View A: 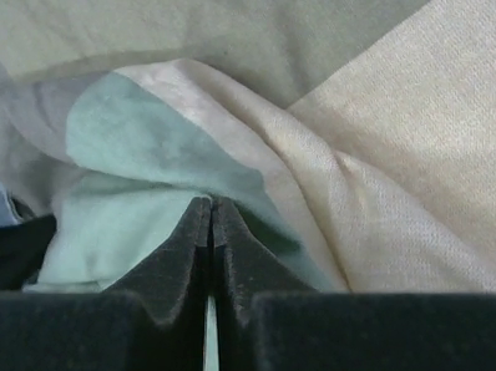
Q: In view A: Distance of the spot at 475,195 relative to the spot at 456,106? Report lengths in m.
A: About 0.035 m
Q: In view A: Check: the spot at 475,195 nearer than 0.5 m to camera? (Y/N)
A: Y
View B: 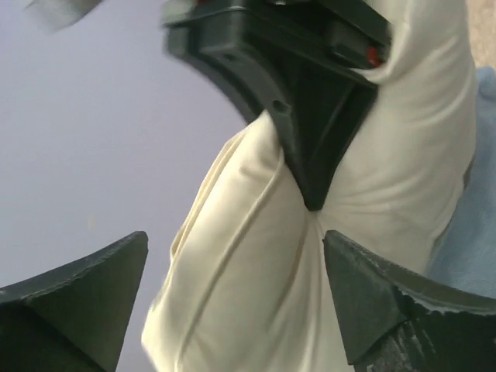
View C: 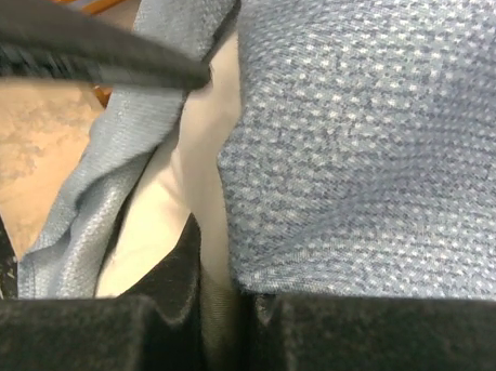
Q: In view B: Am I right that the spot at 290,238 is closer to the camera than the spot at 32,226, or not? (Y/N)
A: Y
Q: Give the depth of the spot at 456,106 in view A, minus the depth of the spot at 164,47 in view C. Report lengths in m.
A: 0.103 m
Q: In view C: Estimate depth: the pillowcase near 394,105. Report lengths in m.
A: About 0.079 m
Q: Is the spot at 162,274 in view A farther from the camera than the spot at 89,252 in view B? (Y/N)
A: N
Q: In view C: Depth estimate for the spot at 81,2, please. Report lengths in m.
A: About 0.629 m
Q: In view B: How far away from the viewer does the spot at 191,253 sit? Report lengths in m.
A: About 0.146 m
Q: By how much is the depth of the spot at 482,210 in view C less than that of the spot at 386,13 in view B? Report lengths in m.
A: 0.059 m
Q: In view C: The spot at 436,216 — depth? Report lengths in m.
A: About 0.085 m
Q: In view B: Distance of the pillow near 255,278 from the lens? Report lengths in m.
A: About 0.150 m
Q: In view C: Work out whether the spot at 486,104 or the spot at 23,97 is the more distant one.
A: The spot at 23,97
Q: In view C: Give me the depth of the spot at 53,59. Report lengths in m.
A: About 0.075 m
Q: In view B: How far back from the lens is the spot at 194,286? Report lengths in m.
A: About 0.143 m
